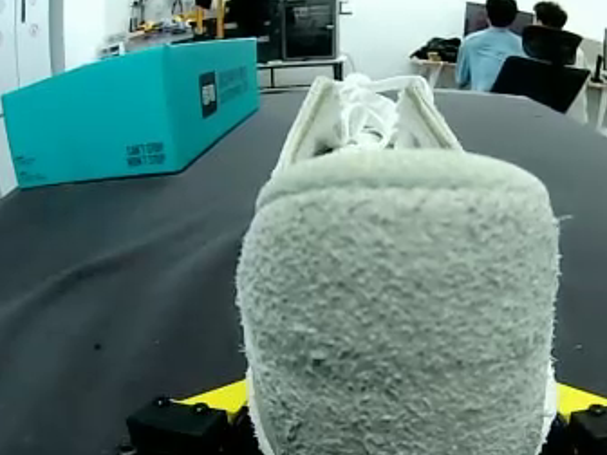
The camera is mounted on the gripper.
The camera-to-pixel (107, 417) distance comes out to 139 mm.
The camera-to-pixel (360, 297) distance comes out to 53 mm.
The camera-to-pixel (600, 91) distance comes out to 2184 mm.
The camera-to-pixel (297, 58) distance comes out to 2547 mm.
